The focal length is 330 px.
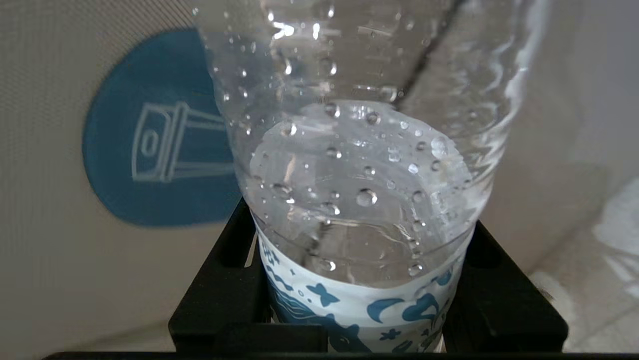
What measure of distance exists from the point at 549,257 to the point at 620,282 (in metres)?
0.101

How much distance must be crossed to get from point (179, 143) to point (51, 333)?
0.120 meters

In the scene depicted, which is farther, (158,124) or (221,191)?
(221,191)

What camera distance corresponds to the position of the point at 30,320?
151mm

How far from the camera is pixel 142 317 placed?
0.195 meters

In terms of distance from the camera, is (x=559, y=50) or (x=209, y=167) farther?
(x=559, y=50)

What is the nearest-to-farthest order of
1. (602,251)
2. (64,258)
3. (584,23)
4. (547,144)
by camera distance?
(64,258) < (584,23) < (547,144) < (602,251)

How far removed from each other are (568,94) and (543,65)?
0.067 metres

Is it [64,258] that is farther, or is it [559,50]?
[559,50]

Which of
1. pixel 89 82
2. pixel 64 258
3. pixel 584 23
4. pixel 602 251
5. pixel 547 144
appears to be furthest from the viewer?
pixel 602 251

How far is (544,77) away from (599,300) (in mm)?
523

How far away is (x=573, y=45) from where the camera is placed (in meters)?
0.218

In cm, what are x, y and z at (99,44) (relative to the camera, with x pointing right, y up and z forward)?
(-6.9, 4.4, 10.2)

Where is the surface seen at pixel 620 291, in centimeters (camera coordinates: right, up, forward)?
(49.0, -17.4, 52.4)

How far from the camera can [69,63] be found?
3.98 inches

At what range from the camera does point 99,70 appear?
0.106 meters

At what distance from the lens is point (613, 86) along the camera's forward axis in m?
0.288

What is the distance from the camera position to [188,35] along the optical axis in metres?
0.115

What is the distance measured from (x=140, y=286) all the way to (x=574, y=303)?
693 millimetres

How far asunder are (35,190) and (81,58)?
5.3 cm

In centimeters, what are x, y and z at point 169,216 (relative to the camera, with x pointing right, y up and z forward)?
(-7.3, -1.6, 16.0)

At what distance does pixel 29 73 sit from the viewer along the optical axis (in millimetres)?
97

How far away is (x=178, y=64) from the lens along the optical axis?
11.9 centimetres
